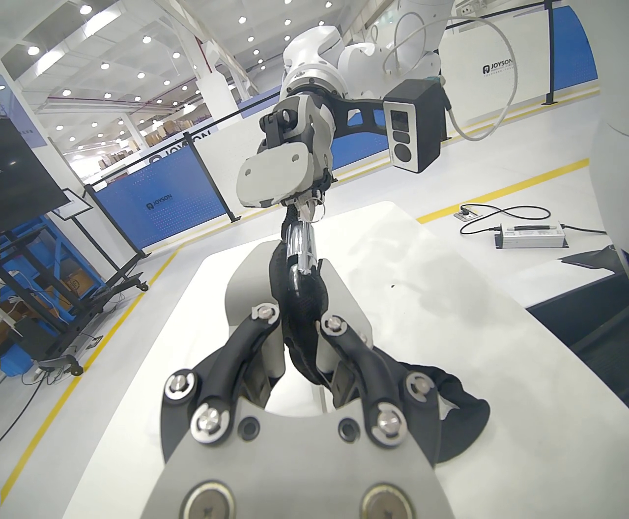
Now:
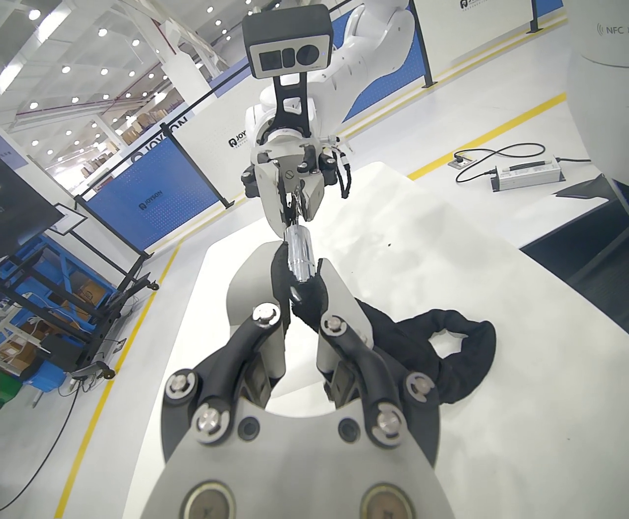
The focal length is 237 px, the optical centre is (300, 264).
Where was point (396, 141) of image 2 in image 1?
[406, 185]
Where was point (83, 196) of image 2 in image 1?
[94, 186]
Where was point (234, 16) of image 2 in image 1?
[271, 49]
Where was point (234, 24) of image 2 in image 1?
[270, 56]
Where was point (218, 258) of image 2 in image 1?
[212, 269]
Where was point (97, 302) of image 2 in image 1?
[82, 293]
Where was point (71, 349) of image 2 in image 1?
[44, 337]
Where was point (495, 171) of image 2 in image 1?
[500, 228]
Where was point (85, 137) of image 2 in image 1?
[109, 131]
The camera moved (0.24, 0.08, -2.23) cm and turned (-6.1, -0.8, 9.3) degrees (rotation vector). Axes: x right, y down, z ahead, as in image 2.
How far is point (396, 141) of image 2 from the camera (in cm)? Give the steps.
Match in image 1: (406, 185)
Lens distortion: small
Corrected for the turn = (406, 185) rotated by (6.1, 0.8, -9.3) degrees = (398, 138)
Shift in y = 138 - 141 = -3 px, too small to triangulate
Depth ≈ 203.9 cm
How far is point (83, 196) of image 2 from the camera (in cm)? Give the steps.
Match in image 1: (94, 186)
Lens distortion: too large to triangulate
Depth ≈ 300.4 cm
